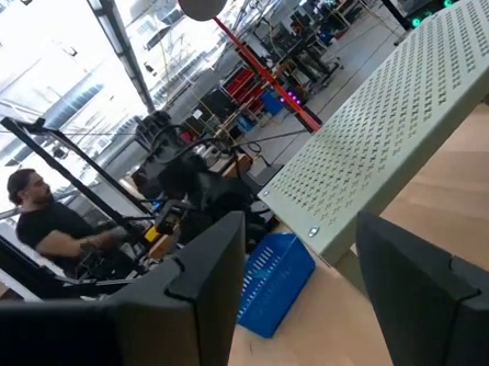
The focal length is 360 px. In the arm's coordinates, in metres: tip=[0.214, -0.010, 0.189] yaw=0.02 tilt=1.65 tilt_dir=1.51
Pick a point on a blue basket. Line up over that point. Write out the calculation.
Blue basket: pixel (281, 262)
Going straight down, the gripper lands: below the image
Gap right in the image ~ -0.139 m
Gap up in the image ~ 0.338 m
Image right, in the arm's axes = (cos(yaw), sin(yaw)) = (cos(0.02), sin(0.02)) = (1.000, 0.020)
Image up, in the arm's axes = (-sin(yaw), cos(yaw)) = (-0.020, 1.000)
Move = gap right * image right + gap up * image up = -0.139 * (1.000, 0.020) + 0.338 * (-0.020, 1.000) = (-0.146, 0.335) m
Goal = tip + move = (0.214, -0.010) + (-0.146, 0.335) = (0.068, 0.325) m
Distance to move = sqrt((-0.146)**2 + 0.335**2) = 0.365 m
Lined up before the move (within 0.02 m)? 0.365 >= 0.02, so no
